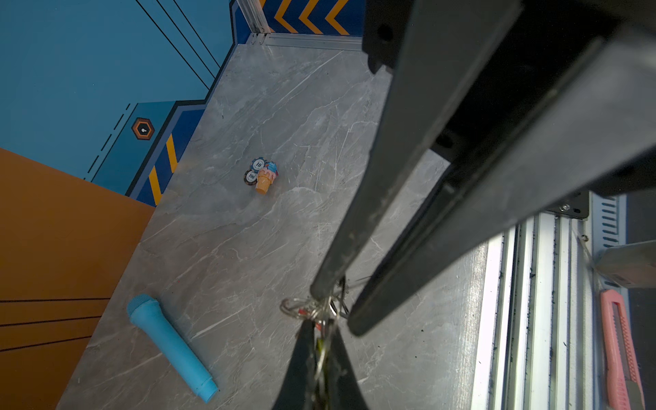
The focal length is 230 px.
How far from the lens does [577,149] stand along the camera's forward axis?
0.139 feet

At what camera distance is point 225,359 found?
16.45 inches

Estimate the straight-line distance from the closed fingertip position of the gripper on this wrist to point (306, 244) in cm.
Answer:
36.4

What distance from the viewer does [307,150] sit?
52.4cm

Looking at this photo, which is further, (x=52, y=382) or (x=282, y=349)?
(x=52, y=382)

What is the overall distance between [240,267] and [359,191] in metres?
0.462

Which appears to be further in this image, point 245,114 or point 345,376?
point 245,114

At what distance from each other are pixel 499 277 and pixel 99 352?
77.3 centimetres

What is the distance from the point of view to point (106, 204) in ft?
1.519

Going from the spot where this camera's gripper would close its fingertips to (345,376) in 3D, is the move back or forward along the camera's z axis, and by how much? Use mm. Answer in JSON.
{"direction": "back", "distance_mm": 29}

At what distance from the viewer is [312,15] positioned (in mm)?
658

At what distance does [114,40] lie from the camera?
16.60 inches

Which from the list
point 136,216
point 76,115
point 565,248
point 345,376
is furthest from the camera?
point 136,216

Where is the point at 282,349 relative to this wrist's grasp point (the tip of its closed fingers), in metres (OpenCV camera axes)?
(-0.065, 0.194, 0.311)

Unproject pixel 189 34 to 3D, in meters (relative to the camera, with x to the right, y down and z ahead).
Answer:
(-0.312, -0.372, 0.550)

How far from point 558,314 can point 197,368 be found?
58.5 centimetres

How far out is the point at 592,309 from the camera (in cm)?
33.9

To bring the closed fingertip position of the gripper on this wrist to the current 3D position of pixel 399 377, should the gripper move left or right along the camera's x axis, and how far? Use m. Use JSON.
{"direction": "right", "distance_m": 0.126}

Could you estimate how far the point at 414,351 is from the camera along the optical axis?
0.366 m

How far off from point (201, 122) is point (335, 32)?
0.457 m

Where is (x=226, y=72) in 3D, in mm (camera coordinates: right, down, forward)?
(-269, -346, 663)

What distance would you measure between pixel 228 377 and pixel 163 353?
125 mm

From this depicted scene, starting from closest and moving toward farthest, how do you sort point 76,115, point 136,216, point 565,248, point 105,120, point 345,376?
point 345,376, point 565,248, point 76,115, point 105,120, point 136,216

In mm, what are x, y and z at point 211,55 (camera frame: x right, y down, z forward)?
(-290, -367, 620)

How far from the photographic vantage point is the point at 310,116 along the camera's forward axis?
553mm

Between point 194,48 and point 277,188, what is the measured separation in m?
0.400
